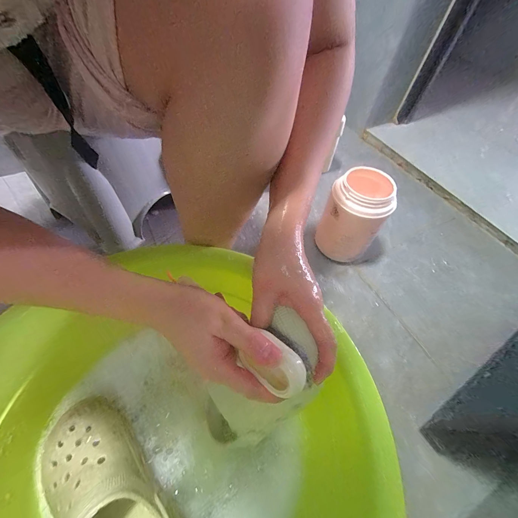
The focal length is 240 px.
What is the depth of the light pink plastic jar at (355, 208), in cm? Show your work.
Endpoints: (383, 172), (324, 256)
Physical span: about 22.1 cm
Span in the image = sqrt((383 - 324)^2 + (256 - 172)^2) = 103 px
Depth = focal length * physical span / span in the image = 240 * 22.1 / 103 = 51.5 cm
